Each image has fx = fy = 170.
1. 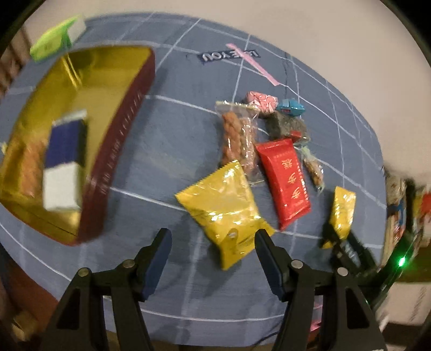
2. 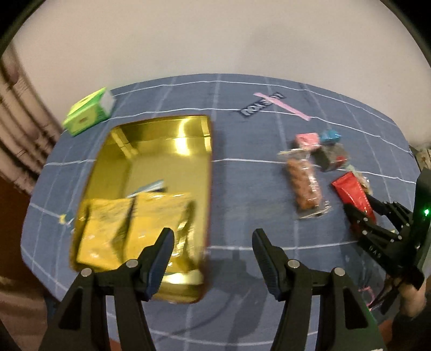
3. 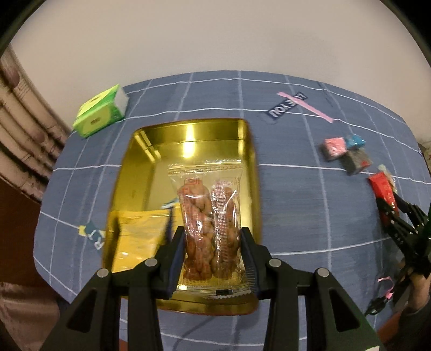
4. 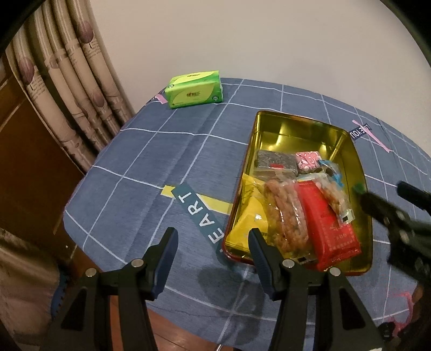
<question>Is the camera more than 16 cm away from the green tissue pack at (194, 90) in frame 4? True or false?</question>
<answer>true</answer>
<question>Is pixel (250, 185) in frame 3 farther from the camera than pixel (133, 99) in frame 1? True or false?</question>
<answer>true</answer>
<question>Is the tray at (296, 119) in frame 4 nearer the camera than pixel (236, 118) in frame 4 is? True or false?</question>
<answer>true</answer>
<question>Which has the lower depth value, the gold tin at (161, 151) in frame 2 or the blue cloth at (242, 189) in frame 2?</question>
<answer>blue cloth</answer>
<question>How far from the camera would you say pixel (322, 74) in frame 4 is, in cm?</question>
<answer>32.2</answer>
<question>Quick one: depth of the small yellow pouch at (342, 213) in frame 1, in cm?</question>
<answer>19.4</answer>
